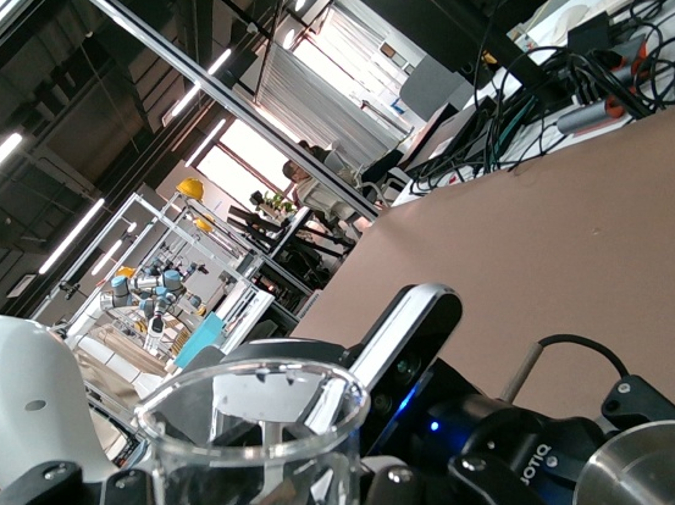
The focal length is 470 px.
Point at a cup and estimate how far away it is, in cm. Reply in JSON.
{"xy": [253, 438], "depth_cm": 13.2}
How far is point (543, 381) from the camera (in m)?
0.415
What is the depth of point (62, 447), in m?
0.362
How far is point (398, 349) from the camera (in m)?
0.184
